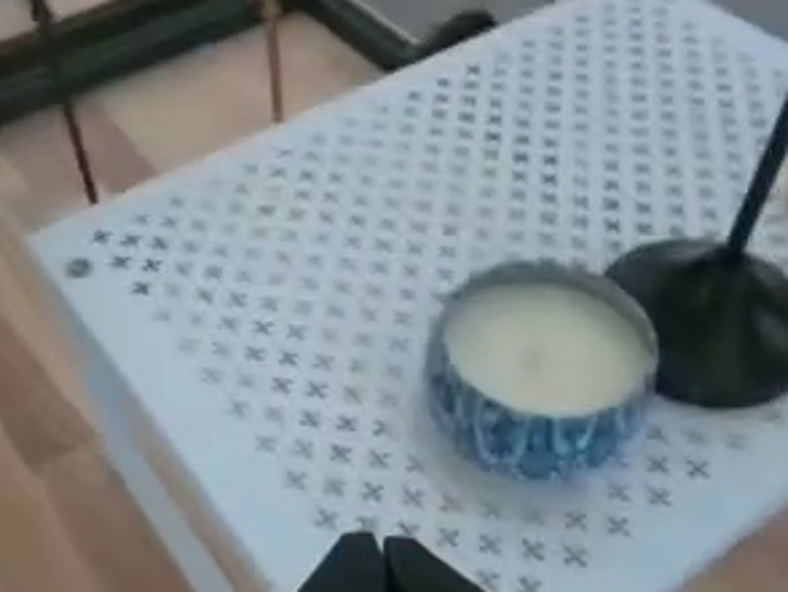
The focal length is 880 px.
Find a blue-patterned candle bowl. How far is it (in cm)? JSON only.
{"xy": [540, 446], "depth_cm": 22.4}
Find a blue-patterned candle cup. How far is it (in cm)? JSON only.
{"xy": [540, 368], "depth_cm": 22.9}
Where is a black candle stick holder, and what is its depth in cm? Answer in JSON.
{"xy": [722, 301], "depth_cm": 25.7}
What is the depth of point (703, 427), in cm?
25.7
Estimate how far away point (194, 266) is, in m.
0.306
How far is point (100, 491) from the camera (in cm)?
43.4
